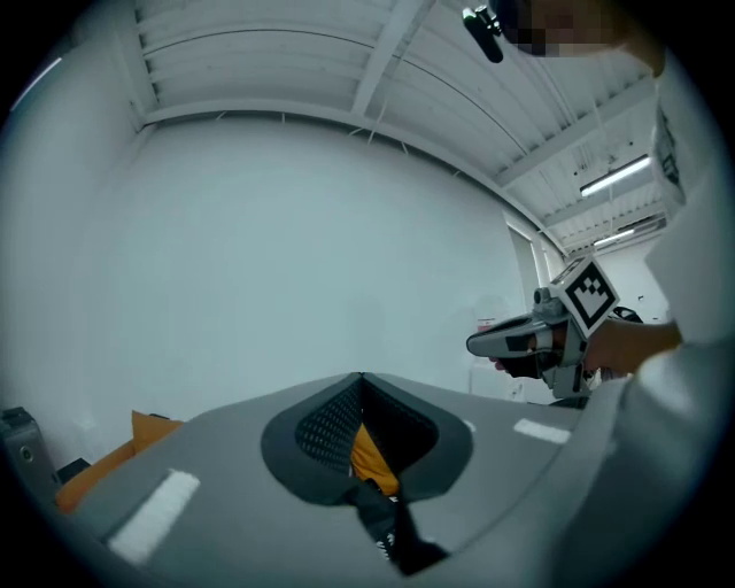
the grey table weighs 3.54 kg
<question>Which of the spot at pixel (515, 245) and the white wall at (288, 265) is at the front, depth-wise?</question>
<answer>The white wall at (288, 265).</answer>
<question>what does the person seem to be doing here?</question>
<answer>handling items at a table with hand-held grippers</answer>
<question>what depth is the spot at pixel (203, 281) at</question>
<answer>652 mm.</answer>
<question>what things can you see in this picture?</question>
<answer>grey table, gripper fingers, orange-yellow item, cardboard box, hand-held device with a marker, person, ceiling lights</answer>
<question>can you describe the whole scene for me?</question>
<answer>it's a fisheye view over a grey table in a room with pale walls and a white beamed ceiling. dark gripper fingers are in front with something orange-yellow visible between them, and on the right a person in light clothing holds a grey device with a black and white square marker on it. there's an open brown cardboard box at the lower left.</answer>
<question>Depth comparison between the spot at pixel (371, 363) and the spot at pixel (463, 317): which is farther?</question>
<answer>The spot at pixel (463, 317).</answer>
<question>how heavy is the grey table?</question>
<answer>3.54 kg</answer>
